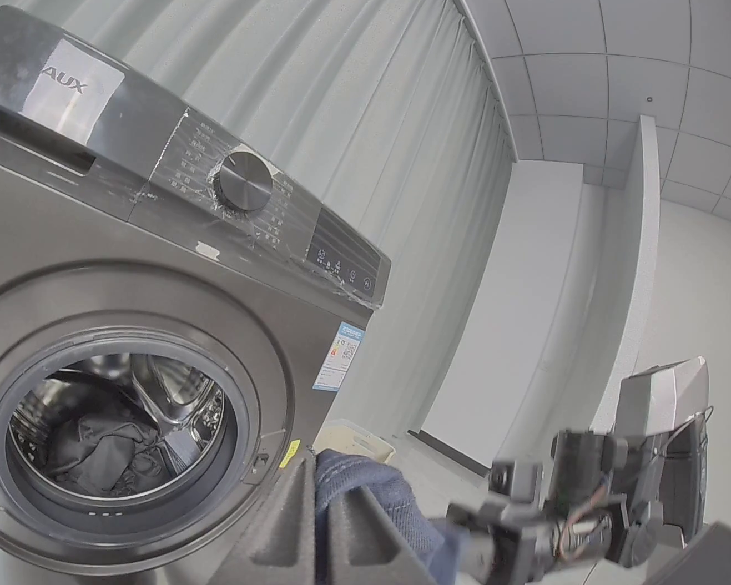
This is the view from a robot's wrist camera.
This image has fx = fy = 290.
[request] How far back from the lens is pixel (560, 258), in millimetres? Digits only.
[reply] 2475
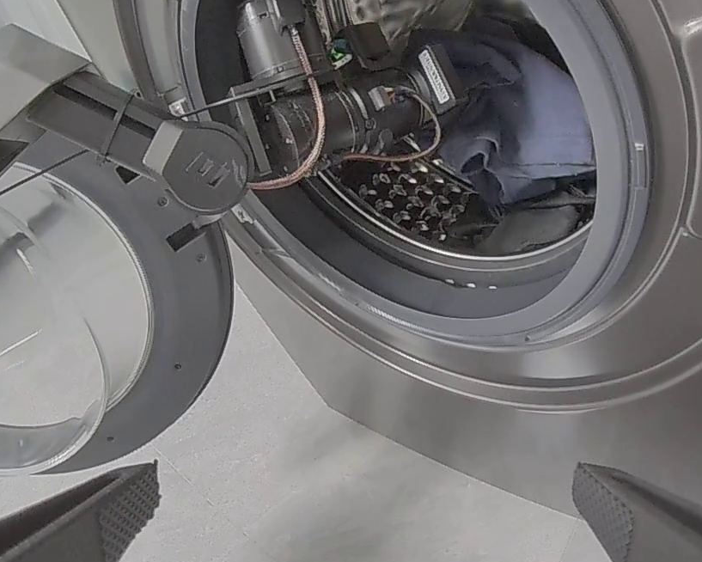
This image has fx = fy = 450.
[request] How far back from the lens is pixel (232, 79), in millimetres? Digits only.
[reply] 324
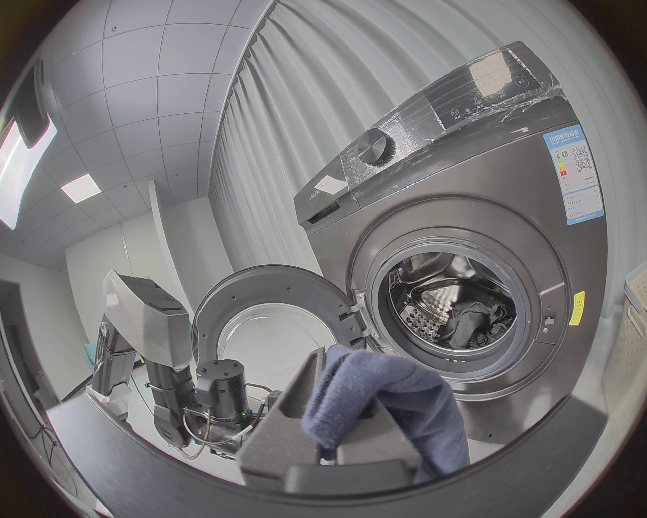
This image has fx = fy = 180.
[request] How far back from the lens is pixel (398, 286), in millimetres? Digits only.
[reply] 655
